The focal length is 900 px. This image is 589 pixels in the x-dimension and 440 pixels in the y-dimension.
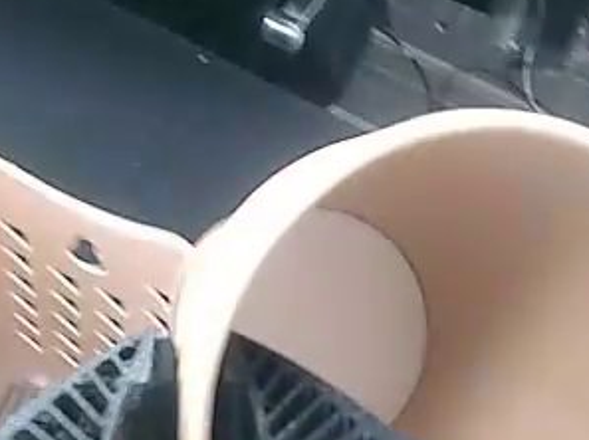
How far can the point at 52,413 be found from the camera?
10.5 cm

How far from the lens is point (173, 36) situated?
0.485 metres

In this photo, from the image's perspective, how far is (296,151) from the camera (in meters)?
0.464

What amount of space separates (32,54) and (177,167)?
98mm

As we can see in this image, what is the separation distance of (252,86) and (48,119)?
11.0 centimetres

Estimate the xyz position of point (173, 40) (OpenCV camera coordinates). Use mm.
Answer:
(-66, -97, 483)

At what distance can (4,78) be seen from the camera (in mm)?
443

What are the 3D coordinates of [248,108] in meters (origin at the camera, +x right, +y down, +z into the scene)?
(-0.024, -0.059, 0.471)

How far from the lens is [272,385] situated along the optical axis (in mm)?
113

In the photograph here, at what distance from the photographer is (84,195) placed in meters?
0.418

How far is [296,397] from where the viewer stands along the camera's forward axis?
4.32 inches

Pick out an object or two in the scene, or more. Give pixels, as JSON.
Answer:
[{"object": "cup", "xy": [506, 326]}]

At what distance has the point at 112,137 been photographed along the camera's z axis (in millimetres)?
439

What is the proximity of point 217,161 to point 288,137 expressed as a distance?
1.68 inches

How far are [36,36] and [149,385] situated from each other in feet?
1.260
